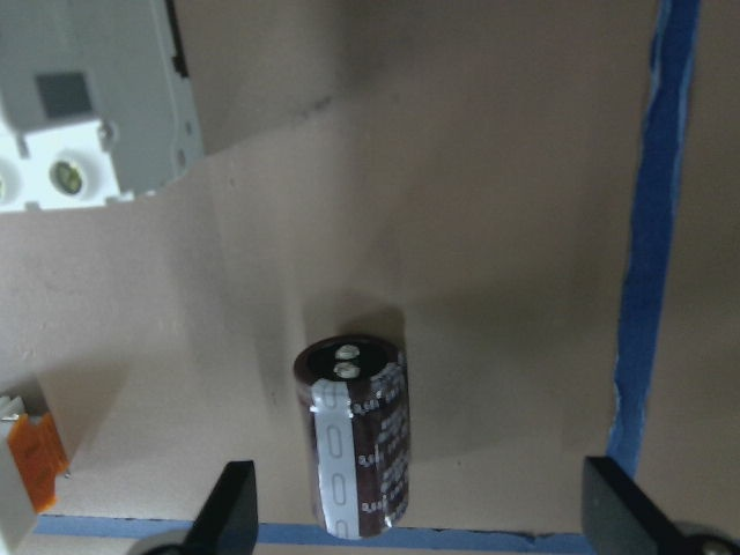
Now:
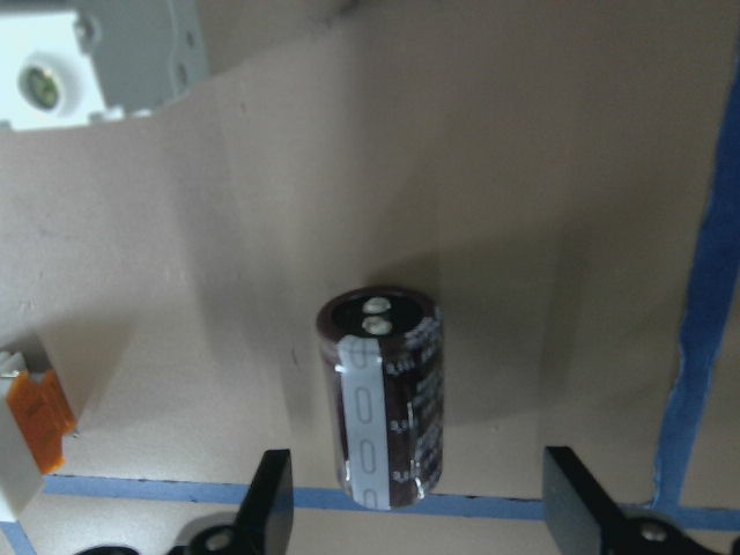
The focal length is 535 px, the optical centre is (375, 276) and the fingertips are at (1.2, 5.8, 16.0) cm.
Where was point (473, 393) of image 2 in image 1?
[437, 432]
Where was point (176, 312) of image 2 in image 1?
[167, 359]
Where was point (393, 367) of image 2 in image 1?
[360, 407]
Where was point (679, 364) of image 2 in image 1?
[615, 403]
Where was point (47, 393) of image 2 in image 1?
[44, 435]
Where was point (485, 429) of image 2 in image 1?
[448, 465]
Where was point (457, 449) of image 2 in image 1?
[423, 484]
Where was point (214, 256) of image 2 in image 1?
[203, 308]
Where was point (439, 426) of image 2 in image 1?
[404, 461]
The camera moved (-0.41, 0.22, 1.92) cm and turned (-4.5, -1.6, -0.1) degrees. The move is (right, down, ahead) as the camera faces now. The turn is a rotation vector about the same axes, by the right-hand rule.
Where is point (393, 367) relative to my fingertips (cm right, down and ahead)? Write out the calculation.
In image 1: (360, 407)
Lens distortion: small
Corrected for the turn = (360, 407) rotated by (4.5, 1.6, 0.1) degrees = (375, 363)
Parallax in x = 375 - 393 = -18 px
Pixels from centre = 375 - 375 = 0 px
Depth = (focal length * move right - pixels from centre * move ahead) / parallax = (535 * (-0.41) - 0 * 1.92) / (-18) = (-219.35 - 0) / (-18) = -219.35 / (-18) = 12.2 cm
Right of the camera = (x - centre x) * depth / focal length = (393 - 375) * 12.2 / 535 = 0.4 cm
Down from the camera = (y - centre y) * depth / focal length = (367 - 276) * 12.2 / 535 = 2.1 cm
From the fingertips = (right, down, depth) - fingertips = (0.4, 2.1, 12.2) - (1.2, 5.8, 16.0) = (-0.8, -3.7, -3.8) cm
Between the fingers? no
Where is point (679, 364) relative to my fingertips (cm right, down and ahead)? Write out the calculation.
In image 1: (615, 403)
Lens distortion: small
Corrected for the turn = (615, 403) rotated by (4.5, 1.6, 0.1) degrees = (629, 361)
Parallax in x = 629 - 679 = -50 px
Pixels from centre = 629 - 375 = 254 px
Depth = (focal length * move right - pixels from centre * move ahead) / parallax = (535 * (-0.41) - 254 * 1.92) / (-50) = (-219.35 - 487.68) / (-50) = -707.03 / (-50) = 14.1 cm
Right of the camera = (x - centre x) * depth / focal length = (679 - 375) * 14.1 / 535 = 8.0 cm
Down from the camera = (y - centre y) * depth / focal length = (364 - 276) * 14.1 / 535 = 2.3 cm
From the fingertips = (right, down, depth) - fingertips = (8.0, 2.3, 14.1) - (1.2, 5.8, 16.0) = (6.8, -3.5, -1.9) cm
Between the fingers? no
